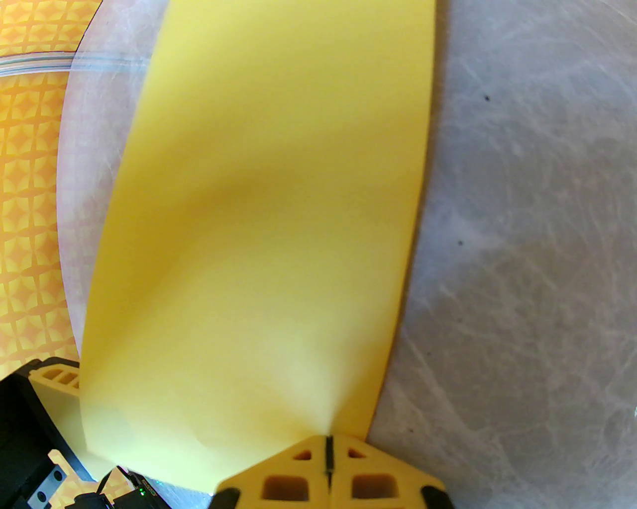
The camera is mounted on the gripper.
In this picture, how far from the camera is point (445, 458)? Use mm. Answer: ~69 millimeters
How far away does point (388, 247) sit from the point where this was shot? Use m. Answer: ~0.069 meters
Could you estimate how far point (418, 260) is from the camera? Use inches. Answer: ~2.7 inches
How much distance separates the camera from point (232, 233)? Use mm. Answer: ~89 millimeters
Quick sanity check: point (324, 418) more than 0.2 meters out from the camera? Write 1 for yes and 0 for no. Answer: 0
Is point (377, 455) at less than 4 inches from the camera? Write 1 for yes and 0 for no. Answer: 1
